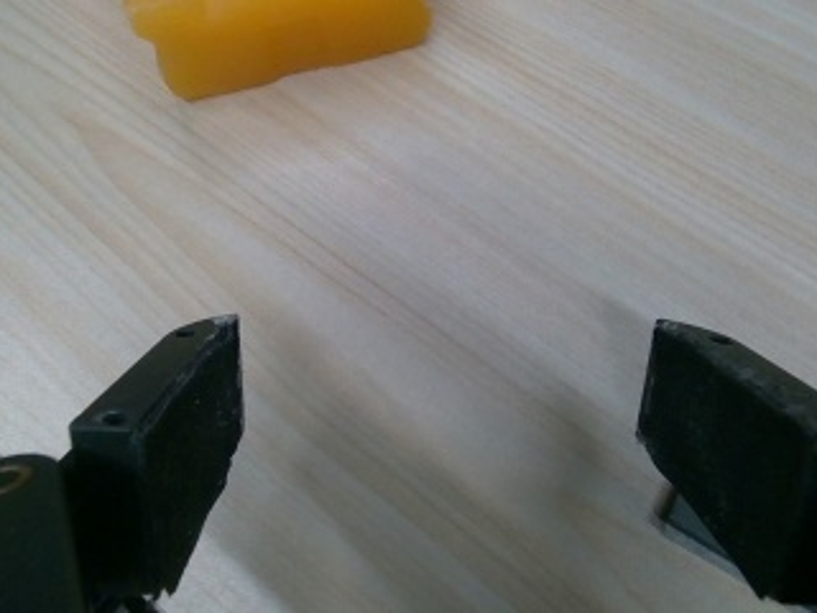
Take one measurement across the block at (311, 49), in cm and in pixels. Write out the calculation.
True span ≈ 6.4 cm
Edges: (154, 49), (402, 49)
Span in the image = 402 - 154 = 248 px
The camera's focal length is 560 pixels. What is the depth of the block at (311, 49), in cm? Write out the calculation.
Distance from the camera = focal length * true span / span in the image = 560 * 6.4 / 248 = 14.5 cm
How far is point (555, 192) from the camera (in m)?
0.142
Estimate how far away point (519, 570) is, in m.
0.118
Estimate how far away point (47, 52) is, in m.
0.156
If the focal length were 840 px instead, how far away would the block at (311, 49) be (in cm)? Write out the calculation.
Distance from the camera = focal length * true span / span in the image = 840 * 6.4 / 248 = 21.7 cm
